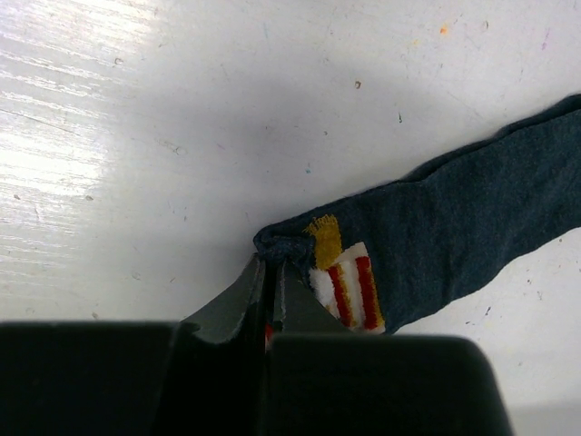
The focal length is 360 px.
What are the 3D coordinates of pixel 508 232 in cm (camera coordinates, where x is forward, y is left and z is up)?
(18.9, -11.8, -0.7)

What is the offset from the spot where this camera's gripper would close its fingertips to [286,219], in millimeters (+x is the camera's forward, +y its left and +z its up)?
(7, -5, 18)

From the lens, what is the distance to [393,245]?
6.55 inches

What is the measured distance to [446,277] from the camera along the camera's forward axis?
182 mm

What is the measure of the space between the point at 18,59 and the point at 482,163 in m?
0.188

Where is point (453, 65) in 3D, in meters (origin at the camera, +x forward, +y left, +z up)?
(0.153, -0.071, 0.067)

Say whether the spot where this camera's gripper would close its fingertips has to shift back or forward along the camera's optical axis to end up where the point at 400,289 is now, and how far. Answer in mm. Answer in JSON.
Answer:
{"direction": "forward", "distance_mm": 25}

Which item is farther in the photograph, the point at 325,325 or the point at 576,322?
the point at 576,322

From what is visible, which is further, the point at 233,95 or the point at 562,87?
the point at 562,87

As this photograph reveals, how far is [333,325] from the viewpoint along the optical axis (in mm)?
78

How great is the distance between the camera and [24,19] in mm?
104

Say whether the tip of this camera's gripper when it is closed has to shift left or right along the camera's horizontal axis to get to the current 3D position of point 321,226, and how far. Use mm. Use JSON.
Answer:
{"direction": "right", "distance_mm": 20}

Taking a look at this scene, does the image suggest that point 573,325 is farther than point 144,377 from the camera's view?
Yes

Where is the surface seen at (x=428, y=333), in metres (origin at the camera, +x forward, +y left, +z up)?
(0.215, -0.085, -0.069)

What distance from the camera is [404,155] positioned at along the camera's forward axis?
0.163 m

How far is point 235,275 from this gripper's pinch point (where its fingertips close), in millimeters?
21

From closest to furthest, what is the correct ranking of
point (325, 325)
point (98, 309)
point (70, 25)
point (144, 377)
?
point (144, 377) < point (325, 325) < point (70, 25) < point (98, 309)

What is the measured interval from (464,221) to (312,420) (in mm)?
170

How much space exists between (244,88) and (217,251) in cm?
6.7

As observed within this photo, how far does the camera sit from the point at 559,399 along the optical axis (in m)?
0.301

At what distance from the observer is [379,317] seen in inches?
6.89

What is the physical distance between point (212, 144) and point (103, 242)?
5.6 centimetres

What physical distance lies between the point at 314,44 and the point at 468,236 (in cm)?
12.0

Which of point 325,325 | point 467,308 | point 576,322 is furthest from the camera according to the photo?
point 576,322

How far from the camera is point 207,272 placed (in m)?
0.154

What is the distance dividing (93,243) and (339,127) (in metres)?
0.108

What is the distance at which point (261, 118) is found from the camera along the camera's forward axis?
5.38 inches
